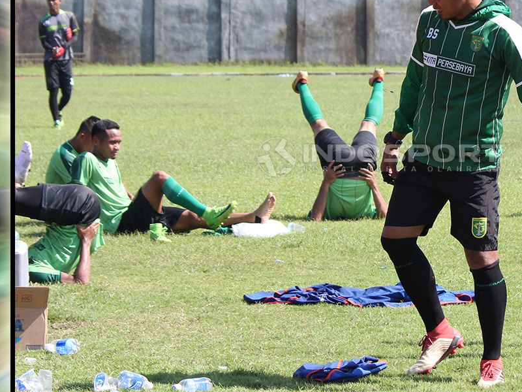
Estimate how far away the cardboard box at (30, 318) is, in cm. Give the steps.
Opposite edges: (32, 286), (31, 349)
Actual span ≈ 33.0 cm
Apparent span = √((32 - 31)² + (349 - 286)²) = 63 px
Focal length ≈ 1960 px
Distance = focal length × actual span / apparent span = 1960 × 33.0 / 63 = 1026.7 cm
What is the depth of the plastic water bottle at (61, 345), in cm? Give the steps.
Opposite edges: (44, 348), (79, 345)
Actual span ≈ 18.5 cm
Apparent span = √((79 - 44)² + (348 - 345)²) = 35 px
Distance = focal length × actual span / apparent span = 1960 × 18.5 / 35 = 1036.0 cm
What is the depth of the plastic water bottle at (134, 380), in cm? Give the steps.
Opposite edges: (116, 381), (152, 385)
Actual span ≈ 16.5 cm
Apparent span = √((152 - 116)² + (385 - 381)²) = 36 px
Distance = focal length × actual span / apparent span = 1960 × 16.5 / 36 = 898.3 cm
